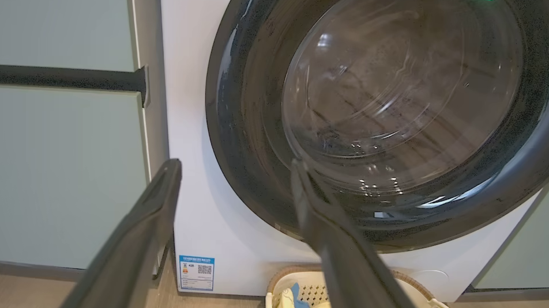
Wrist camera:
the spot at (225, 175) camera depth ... 15 inches.
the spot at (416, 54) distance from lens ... 14 inches.
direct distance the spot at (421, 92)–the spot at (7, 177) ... 25 inches.
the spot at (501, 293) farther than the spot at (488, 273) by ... 4 inches.
